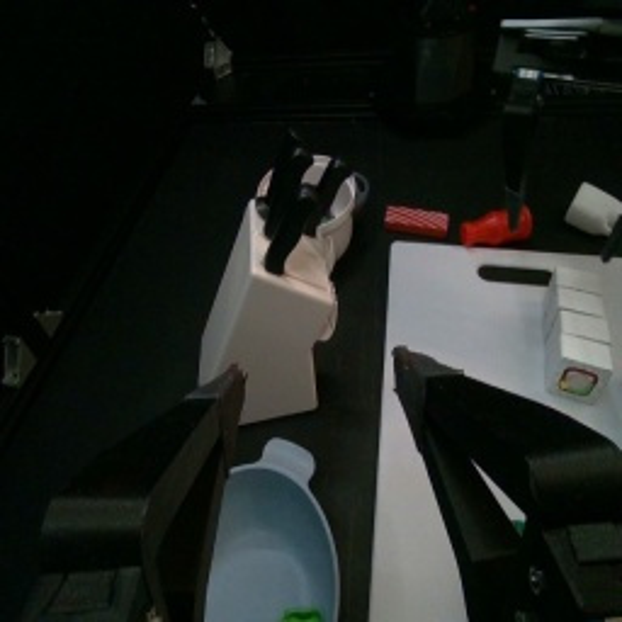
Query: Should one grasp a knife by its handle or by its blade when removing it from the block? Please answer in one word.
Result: Handle
Query: For this image, determine the depth of the point at column 603, row 404. Give it in centimetres.
Result: 31.9 centimetres from the camera.
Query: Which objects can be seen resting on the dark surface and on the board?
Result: The visible objects include a white knife block with black-handled knives, a pale cup-like container, a light blue bowl, a white cutting board, a row of white blocks, a red patterned block, and a red object.
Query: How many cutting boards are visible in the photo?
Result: There is one cutting board visible in the photo.
Query: At what distance from the camera does the pale blue bowl at pixel column 253, row 535 appear? Give it in centimetres.
Result: Close to 28.3 centimetres.
